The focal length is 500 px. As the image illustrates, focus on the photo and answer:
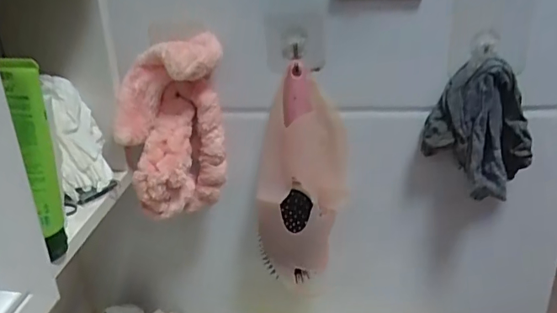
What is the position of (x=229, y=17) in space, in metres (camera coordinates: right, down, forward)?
(-0.039, -0.110, 0.399)

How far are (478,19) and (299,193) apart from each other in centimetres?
24.3

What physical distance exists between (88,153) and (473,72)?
36.8cm

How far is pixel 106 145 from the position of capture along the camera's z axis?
1.581ft

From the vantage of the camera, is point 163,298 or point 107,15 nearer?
point 107,15

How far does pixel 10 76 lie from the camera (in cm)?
32.6

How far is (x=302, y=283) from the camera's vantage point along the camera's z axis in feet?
1.863

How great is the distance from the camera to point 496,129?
1.626 ft

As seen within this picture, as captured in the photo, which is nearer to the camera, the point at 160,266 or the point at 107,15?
the point at 107,15

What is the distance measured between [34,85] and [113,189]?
16.8cm

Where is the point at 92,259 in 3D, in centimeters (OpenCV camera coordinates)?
(-23.8, 13.1, 64.2)

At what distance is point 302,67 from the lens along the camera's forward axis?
0.493 meters

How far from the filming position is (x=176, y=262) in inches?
26.16

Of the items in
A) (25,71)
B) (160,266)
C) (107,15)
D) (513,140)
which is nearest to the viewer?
(25,71)

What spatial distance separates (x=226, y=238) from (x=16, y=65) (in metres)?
0.381

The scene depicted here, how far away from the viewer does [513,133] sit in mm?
500

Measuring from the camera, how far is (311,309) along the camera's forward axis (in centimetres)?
64.6

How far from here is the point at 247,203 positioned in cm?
61.5

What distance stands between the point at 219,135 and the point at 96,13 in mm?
156

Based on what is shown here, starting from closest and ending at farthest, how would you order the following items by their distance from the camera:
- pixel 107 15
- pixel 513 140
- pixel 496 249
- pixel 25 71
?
pixel 25 71, pixel 107 15, pixel 513 140, pixel 496 249

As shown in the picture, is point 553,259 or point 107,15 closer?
point 107,15

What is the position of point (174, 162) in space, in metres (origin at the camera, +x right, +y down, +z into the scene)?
(-0.096, 0.006, 0.467)

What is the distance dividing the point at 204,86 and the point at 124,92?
7.5 cm
